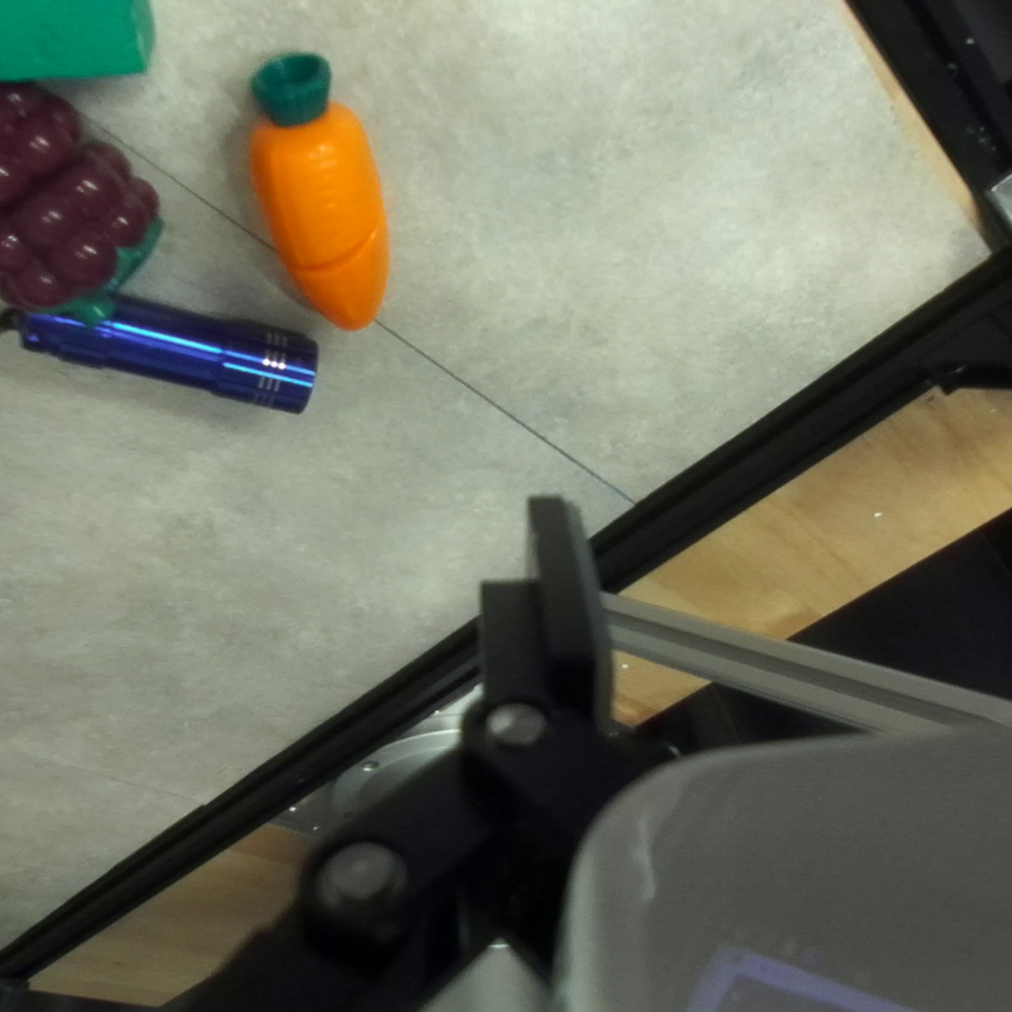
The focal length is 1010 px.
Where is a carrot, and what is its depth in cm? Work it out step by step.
Position in the image: (317, 181)
Opposite edges: (284, 56), (355, 329)
Span in pixels = sqrt((355 - 284)^2 + (329 - 56)^2) = 282 px
True span: about 7.9 cm
Depth = focal length * true span / span in pixels = 1010 * 7.9 / 282 = 28.3 cm
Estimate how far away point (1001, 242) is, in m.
0.35
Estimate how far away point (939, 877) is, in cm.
7.1
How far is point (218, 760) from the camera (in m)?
0.52
